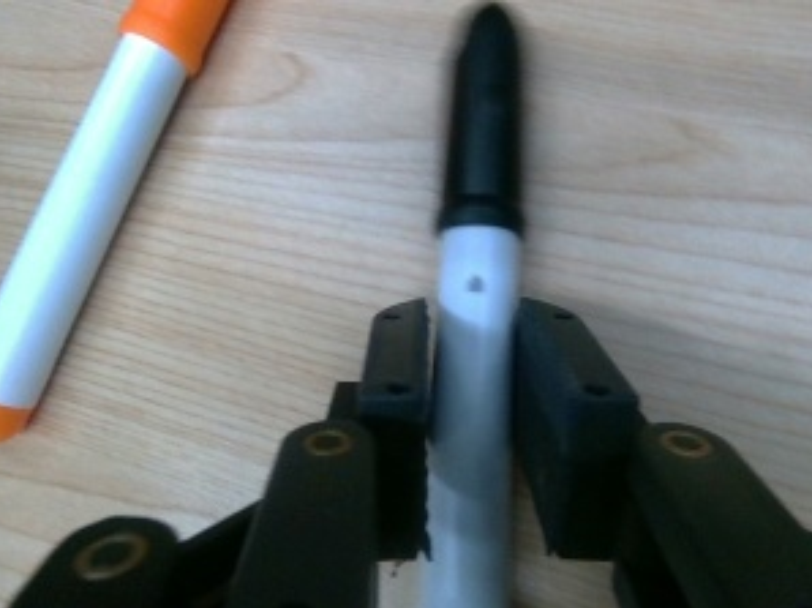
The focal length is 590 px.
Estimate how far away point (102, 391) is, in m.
0.13
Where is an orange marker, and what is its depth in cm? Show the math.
Position in the image: (83, 233)
Edges: (45, 195), (116, 229)
Apparent span = √((116 - 45)² + (229 - 195)²) = 79 px
Real span ≈ 1.6 cm
Distance from the camera = focal length · real span / apparent span = 590 · 1.6 / 79 = 11.9 cm
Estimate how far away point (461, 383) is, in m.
0.09
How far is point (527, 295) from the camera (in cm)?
10.6
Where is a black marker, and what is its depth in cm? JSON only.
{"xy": [478, 339], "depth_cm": 9.0}
